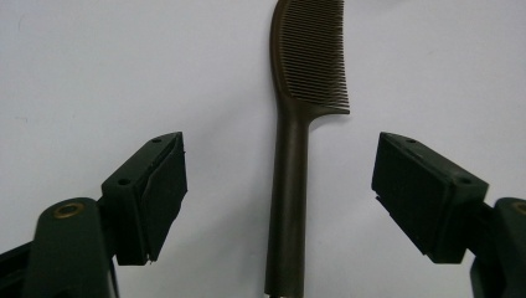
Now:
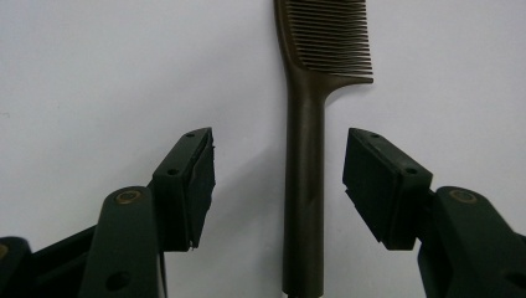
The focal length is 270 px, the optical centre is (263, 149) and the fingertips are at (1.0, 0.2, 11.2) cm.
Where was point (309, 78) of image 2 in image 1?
[296, 105]
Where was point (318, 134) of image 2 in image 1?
[302, 152]
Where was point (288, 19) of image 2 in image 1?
[281, 60]
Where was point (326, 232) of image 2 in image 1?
[308, 243]
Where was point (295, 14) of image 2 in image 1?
[287, 56]
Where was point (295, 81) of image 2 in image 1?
[285, 106]
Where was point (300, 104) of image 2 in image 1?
[288, 125]
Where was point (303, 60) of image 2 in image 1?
[291, 91]
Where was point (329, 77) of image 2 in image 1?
[313, 106]
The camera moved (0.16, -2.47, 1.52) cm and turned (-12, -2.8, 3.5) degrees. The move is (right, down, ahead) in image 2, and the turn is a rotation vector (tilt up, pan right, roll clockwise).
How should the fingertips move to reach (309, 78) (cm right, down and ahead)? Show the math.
In image 1: (296, 105)
Lens distortion: small
Without the rotation = (296, 105) rotated by (12, 2.8, -3.5) degrees = (307, 41)
Disparity in y = 41 - 78 = -37 px
Pixels from centre = 41 - 149 = -108 px
Depth = (focal length · move down - pixels from centre · move ahead) / disparity = (270 · (-2.47) - (-108) · 1.52) / (-37) = (-666.9 - (-164.16)) / (-37) = -502.74 / (-37) = 13.6 cm
Right of the camera = (x - centre x) · depth / focal length = (309 - 263) · 13.6 / 270 = 2.3 cm
Down from the camera = (y - centre y) · depth / focal length = (78 - 149) · 13.6 / 270 = -3.6 cm
From the fingertips = (right, down, depth) - fingertips = (2.3, -3.6, 13.6) - (1.0, 0.2, 11.2) = (1.3, -3.8, 2.4) cm
Between the fingers? no
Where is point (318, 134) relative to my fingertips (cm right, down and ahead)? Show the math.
In image 1: (302, 152)
Lens distortion: small
Without the rotation = (302, 152) rotated by (12, 2.8, -3.5) degrees = (315, 92)
Disparity in y = 92 - 134 = -42 px
Pixels from centre = 92 - 149 = -57 px
Depth = (focal length · move down - pixels from centre · move ahead) / disparity = (270 · (-2.47) - (-57) · 1.52) / (-42) = (-666.9 - (-86.64)) / (-42) = -580.26 / (-42) = 13.8 cm
Right of the camera = (x - centre x) · depth / focal length = (318 - 263) · 13.8 / 270 = 2.8 cm
Down from the camera = (y - centre y) · depth / focal length = (134 - 149) · 13.8 / 270 = -0.8 cm
From the fingertips = (right, down, depth) - fingertips = (2.8, -0.8, 13.8) - (1.0, 0.2, 11.2) = (1.8, -1.0, 2.6) cm
Between the fingers? no
